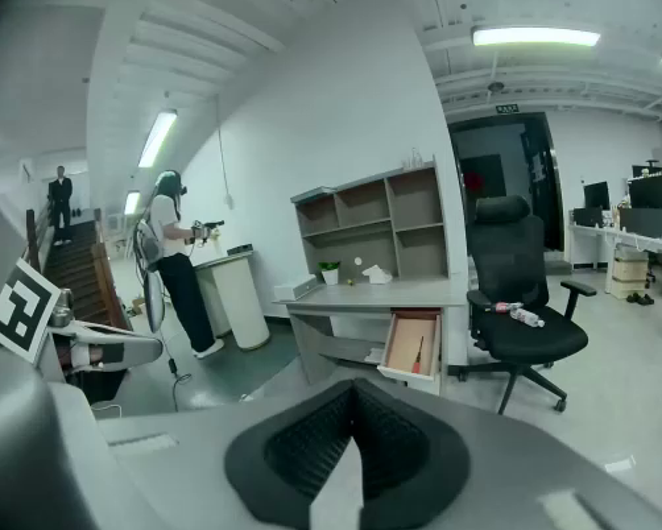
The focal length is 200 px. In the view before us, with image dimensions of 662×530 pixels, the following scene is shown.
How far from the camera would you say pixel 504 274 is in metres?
0.997

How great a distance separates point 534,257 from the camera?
885 mm

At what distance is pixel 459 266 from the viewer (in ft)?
3.207

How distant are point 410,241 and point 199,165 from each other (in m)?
2.725

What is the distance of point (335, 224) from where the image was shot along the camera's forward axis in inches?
54.01

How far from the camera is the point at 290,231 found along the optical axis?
1.610 meters

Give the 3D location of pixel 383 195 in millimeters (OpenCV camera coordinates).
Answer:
(305, -421, 1151)

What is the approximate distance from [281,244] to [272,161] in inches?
27.50

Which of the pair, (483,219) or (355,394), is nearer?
(355,394)

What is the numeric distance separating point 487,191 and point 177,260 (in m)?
4.787

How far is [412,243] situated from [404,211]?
0.191 metres

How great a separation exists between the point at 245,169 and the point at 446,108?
11.123 ft

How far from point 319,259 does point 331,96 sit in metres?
1.150

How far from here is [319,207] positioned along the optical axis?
4.641 ft

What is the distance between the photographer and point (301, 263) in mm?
1613

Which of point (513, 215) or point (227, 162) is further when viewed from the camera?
point (227, 162)

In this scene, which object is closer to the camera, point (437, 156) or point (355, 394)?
point (355, 394)

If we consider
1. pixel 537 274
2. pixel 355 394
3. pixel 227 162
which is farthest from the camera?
pixel 227 162

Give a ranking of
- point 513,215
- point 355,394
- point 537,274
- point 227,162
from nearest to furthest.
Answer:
point 355,394, point 537,274, point 513,215, point 227,162

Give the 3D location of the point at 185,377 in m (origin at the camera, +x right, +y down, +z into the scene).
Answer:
(-1.157, 0.838, 1.259)

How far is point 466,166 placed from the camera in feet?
10.624

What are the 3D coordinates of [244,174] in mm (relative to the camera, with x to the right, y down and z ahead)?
(-837, -867, 1813)

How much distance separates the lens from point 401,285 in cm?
99.0
